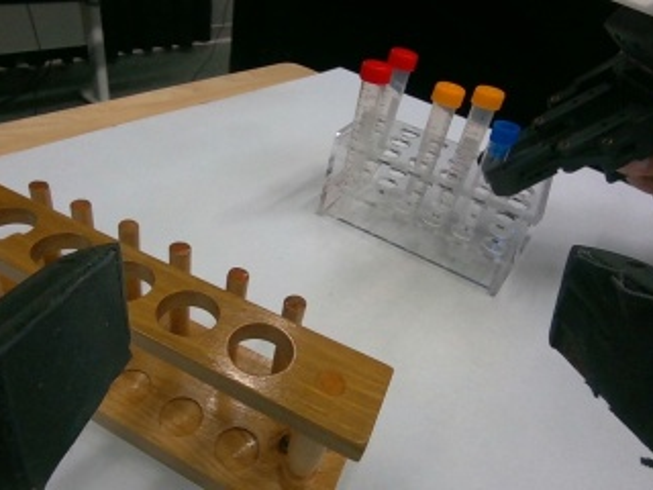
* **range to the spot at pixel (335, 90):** 0.619 m.
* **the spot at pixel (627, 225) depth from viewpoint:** 0.467 m.
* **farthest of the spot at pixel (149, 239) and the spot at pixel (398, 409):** The spot at pixel (149, 239).
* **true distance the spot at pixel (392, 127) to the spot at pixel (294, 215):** 0.110 m.
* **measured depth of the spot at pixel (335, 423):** 0.137 m.
